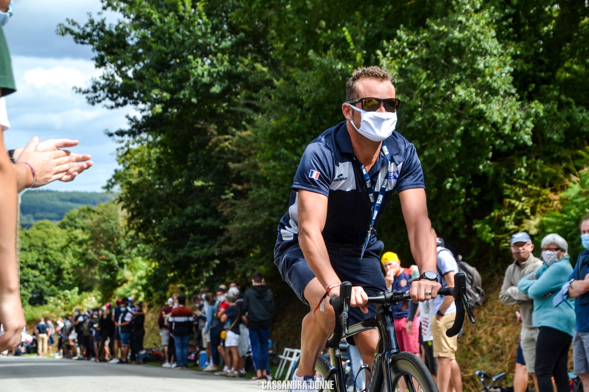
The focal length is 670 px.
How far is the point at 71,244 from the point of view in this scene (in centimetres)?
6825

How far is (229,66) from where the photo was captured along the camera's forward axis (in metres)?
23.9

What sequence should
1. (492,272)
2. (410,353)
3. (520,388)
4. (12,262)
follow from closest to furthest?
(12,262) < (410,353) < (520,388) < (492,272)

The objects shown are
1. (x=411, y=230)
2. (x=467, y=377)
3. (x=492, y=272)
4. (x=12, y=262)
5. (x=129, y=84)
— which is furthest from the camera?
(x=129, y=84)

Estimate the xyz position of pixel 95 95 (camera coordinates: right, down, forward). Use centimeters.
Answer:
(-755, -380, 2522)

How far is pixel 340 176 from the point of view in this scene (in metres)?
4.13

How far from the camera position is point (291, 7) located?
1780cm

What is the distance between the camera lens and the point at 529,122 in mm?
12469

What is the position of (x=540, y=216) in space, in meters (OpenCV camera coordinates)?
(4.43, 0.37, 11.98)

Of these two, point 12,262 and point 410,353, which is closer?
point 12,262

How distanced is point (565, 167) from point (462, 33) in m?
3.33

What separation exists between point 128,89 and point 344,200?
70.8 ft

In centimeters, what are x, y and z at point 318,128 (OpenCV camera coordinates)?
(58, -162, 1608)

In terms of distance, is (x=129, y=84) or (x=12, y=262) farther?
(x=129, y=84)

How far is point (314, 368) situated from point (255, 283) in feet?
32.4

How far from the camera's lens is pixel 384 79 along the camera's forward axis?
4.22 metres

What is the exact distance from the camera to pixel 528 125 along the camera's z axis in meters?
12.5

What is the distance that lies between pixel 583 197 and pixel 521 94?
152 inches

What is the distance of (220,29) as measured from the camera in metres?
24.4

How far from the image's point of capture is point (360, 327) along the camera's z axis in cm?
410

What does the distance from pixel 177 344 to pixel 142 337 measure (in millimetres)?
4566

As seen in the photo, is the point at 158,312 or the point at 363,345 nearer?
the point at 363,345

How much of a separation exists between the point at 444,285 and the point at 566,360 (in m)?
1.75
